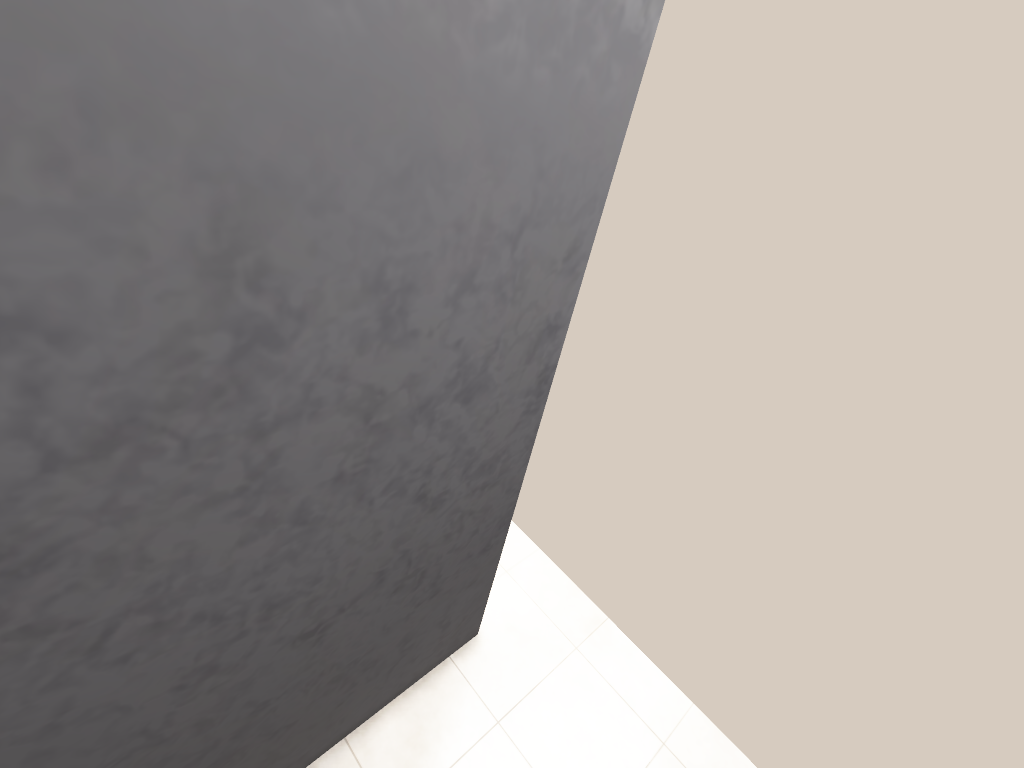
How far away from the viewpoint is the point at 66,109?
314 mm

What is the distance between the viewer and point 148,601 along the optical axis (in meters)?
0.57

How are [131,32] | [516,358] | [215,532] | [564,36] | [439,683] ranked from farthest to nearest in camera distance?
[439,683], [516,358], [215,532], [564,36], [131,32]

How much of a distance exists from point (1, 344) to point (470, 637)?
4.234 ft

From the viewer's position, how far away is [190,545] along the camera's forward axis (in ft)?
1.85

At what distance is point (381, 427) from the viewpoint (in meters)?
0.68

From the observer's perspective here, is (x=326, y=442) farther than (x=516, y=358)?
No

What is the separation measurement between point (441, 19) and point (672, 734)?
1.57 m

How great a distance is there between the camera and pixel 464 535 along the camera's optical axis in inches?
40.35

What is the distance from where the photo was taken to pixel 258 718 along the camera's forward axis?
86.7cm

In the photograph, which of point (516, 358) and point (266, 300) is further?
point (516, 358)

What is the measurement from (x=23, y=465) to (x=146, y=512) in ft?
0.39

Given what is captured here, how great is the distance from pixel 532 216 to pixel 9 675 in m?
0.73

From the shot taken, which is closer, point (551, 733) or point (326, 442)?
point (326, 442)

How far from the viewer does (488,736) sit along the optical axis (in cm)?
123.3

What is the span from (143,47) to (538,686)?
1.47 meters

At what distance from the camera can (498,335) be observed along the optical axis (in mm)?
740

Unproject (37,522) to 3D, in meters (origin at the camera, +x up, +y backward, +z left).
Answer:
(-0.118, -0.438, 0.405)

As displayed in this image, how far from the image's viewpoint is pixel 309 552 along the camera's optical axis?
715mm

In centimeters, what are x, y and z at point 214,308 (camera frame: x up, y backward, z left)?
(6.5, -44.2, 25.6)

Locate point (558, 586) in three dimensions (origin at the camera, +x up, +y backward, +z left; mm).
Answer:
(-631, -1600, -145)

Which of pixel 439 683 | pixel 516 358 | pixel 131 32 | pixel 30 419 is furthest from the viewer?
pixel 439 683

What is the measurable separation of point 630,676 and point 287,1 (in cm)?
158.3
